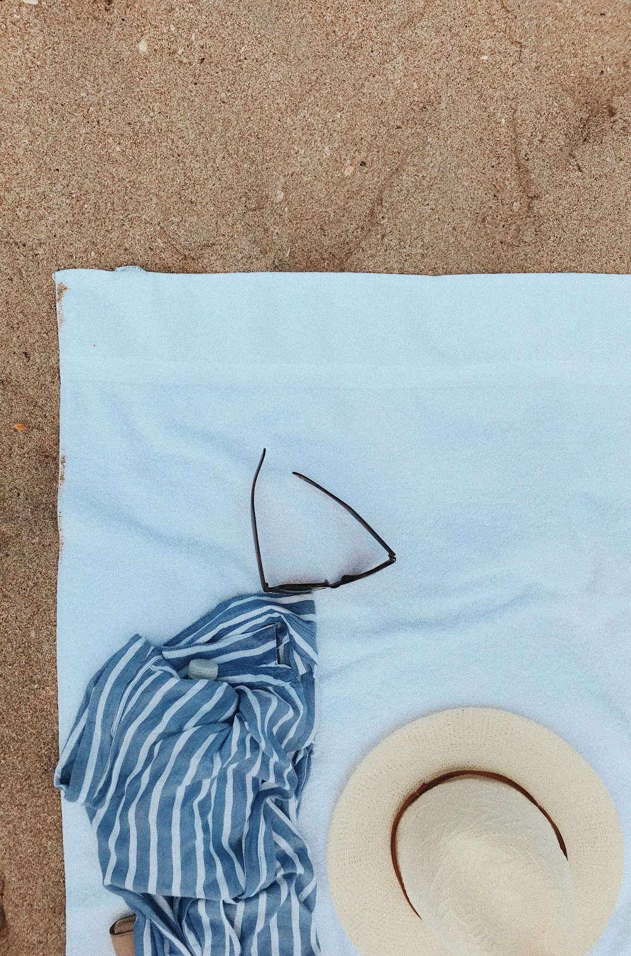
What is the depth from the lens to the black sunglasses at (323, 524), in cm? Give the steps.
Edges: (265, 449), (265, 592)
Physical size across the view ~ 16.3 cm
Apparent size = 592 - 449 = 143 px
Focal length ~ 600 px
Distance = focal length * physical size / apparent size = 600 * 16.3 / 143 = 68.4 cm
